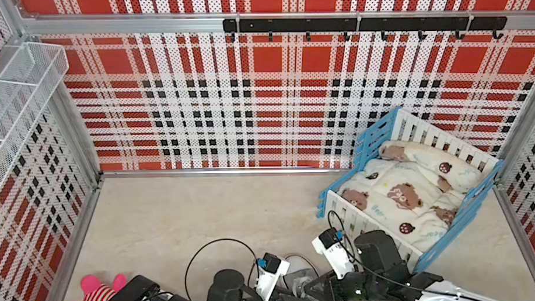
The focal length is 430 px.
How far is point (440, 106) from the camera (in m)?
1.12
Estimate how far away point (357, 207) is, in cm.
103.4
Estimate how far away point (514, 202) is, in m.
1.21
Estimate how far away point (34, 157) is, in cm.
99.7
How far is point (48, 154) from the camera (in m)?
1.06
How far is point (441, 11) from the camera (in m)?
0.91
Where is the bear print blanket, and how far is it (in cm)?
(417, 192), 104.1 cm
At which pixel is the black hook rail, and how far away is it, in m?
(458, 24), 0.903 m
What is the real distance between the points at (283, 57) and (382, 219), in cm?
44.9
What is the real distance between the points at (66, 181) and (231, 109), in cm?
48.4
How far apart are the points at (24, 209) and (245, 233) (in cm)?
50.6
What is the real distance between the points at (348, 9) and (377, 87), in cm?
22.9
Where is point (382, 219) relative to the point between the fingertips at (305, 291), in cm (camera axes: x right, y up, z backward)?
19.1, 14.5, -14.4
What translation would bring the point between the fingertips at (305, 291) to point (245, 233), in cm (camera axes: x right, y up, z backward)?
-14.1, 10.8, -23.3
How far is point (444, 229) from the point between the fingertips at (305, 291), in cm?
36.9
